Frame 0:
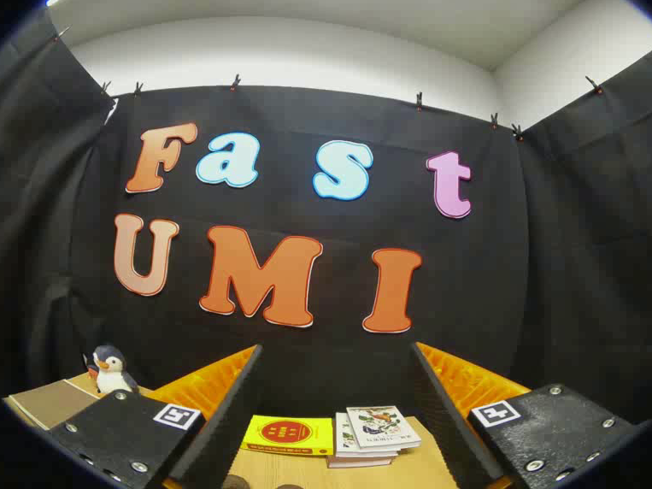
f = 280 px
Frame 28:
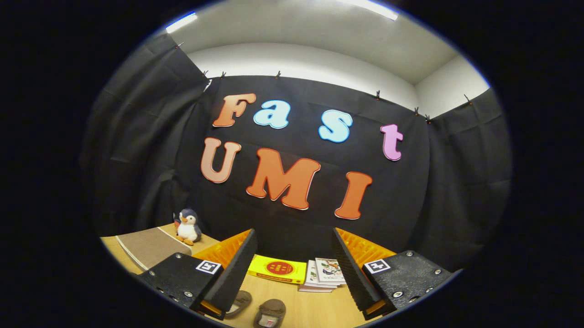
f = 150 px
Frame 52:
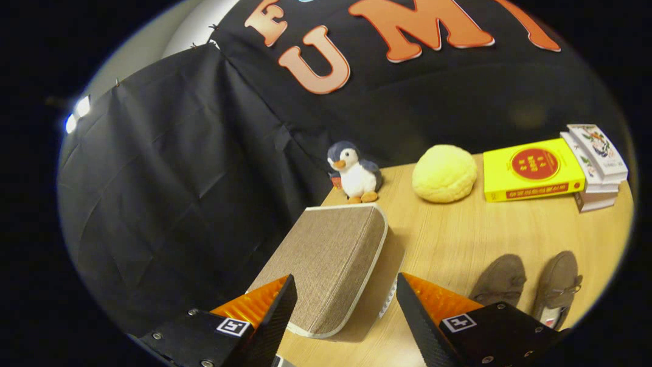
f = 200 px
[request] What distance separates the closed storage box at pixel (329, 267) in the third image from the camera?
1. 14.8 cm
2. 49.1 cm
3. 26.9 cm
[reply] 3. 26.9 cm
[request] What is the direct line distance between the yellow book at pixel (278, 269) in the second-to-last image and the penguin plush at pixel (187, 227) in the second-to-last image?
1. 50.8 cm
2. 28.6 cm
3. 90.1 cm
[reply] 1. 50.8 cm
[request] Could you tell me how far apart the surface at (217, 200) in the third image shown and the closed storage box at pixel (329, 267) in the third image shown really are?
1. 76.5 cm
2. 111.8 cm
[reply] 1. 76.5 cm
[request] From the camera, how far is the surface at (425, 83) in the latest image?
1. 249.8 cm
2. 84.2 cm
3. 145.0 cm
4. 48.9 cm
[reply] 4. 48.9 cm
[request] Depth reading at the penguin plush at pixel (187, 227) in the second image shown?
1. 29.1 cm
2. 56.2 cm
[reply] 2. 56.2 cm
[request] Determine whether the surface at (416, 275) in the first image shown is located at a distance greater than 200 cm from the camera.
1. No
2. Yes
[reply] 1. No
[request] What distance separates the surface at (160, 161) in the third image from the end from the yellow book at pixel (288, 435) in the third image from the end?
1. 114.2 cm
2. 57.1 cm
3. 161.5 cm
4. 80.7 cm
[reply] 1. 114.2 cm
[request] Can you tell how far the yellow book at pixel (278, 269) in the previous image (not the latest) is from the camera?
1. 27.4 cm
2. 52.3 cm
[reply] 2. 52.3 cm
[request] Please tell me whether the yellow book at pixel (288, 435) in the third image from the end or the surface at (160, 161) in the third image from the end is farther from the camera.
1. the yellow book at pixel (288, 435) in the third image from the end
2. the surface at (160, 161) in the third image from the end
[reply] 2. the surface at (160, 161) in the third image from the end
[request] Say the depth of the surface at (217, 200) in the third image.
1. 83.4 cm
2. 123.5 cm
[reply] 1. 83.4 cm
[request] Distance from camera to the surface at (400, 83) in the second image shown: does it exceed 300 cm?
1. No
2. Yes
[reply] 1. No
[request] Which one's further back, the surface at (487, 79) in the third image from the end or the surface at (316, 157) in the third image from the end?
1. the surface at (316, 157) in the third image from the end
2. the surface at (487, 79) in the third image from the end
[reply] 2. the surface at (487, 79) in the third image from the end
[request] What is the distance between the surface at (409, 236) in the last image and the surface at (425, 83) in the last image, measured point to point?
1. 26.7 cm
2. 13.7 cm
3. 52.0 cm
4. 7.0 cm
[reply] 3. 52.0 cm
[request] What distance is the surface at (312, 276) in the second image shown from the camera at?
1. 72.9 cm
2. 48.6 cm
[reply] 2. 48.6 cm
